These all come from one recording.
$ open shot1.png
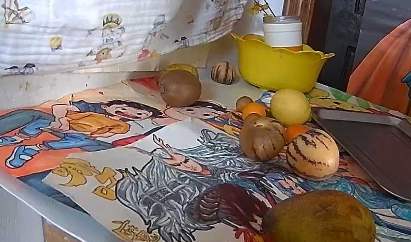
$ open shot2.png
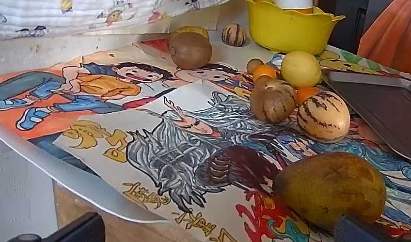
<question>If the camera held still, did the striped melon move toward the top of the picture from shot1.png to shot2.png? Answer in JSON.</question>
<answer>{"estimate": "yes"}</answer>
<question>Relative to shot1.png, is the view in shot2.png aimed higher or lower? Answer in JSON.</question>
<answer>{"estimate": "lower"}</answer>
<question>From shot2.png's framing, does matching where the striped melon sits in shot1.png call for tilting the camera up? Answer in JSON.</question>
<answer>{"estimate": "yes"}</answer>
